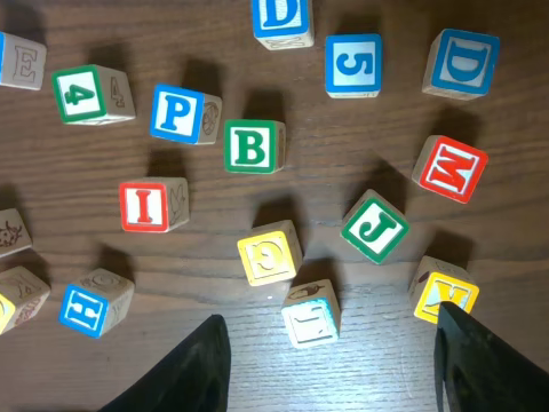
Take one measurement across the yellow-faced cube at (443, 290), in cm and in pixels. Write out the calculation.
True span: about 3.7 cm
Edges: (431, 321), (454, 265)
Apparent span = sqrt((454 - 431)^2 + (321 - 265)^2) = 61 px
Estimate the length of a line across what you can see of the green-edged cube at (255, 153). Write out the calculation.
True span: about 3.0 cm
Edges: (255, 120), (255, 173)
Apparent span = 173 - 120 = 53 px
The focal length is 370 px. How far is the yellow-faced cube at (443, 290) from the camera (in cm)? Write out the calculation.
Depth = focal length * true span / apparent span = 370 * 3.7 / 61 = 22.4 cm
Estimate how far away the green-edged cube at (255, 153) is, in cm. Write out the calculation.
Depth = focal length * true span / apparent span = 370 * 3.0 / 53 = 20.9 cm
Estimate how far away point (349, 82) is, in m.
0.201
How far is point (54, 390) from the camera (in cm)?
29.2
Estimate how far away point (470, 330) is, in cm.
7.6
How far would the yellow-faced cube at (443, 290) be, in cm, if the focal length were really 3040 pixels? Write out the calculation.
Depth = focal length * true span / apparent span = 3040 * 3.7 / 61 = 184.4 cm
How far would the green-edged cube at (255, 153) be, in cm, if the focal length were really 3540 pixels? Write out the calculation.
Depth = focal length * true span / apparent span = 3540 * 3.0 / 53 = 200.4 cm
